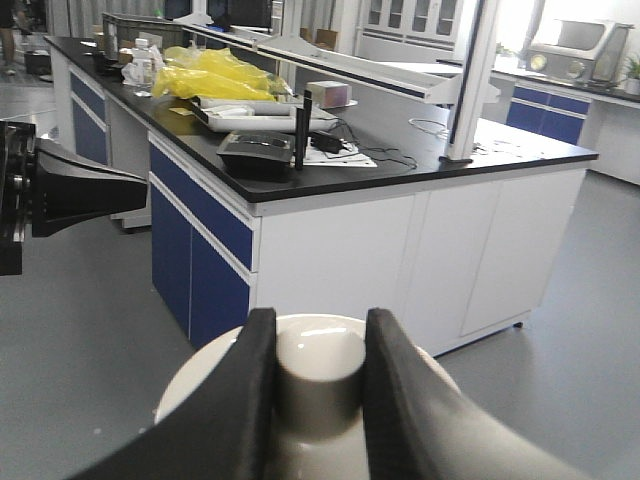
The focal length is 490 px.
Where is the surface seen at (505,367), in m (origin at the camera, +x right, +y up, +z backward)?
(0.707, -0.547, -1.876)

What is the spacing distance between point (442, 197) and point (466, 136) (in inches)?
7.88

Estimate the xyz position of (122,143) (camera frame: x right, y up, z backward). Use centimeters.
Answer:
(-88.1, 35.6, -227.3)

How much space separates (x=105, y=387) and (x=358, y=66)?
1.52 m

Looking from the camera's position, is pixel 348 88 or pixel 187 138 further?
pixel 348 88

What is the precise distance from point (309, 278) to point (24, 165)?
1.04 meters

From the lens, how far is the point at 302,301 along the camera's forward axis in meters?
1.34

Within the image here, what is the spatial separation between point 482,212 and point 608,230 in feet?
7.39

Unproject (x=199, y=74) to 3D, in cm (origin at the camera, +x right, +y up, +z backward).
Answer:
(-39.3, 49.6, -167.9)

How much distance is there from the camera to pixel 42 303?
1922 mm

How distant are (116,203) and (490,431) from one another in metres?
0.33

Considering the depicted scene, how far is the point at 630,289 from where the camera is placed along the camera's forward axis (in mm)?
2588

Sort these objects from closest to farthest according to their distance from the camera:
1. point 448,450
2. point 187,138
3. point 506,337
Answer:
point 448,450 < point 187,138 < point 506,337

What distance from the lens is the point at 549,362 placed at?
6.360 feet

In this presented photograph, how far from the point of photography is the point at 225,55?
1904 mm

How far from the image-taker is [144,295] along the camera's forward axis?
79.82 inches

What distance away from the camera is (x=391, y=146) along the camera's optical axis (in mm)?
1638

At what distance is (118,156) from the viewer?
7.506ft

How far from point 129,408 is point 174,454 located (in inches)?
62.33

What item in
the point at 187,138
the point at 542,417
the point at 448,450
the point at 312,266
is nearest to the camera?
the point at 448,450

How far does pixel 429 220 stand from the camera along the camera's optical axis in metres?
1.50

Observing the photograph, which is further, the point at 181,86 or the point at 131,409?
the point at 181,86

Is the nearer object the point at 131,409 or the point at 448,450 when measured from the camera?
the point at 448,450
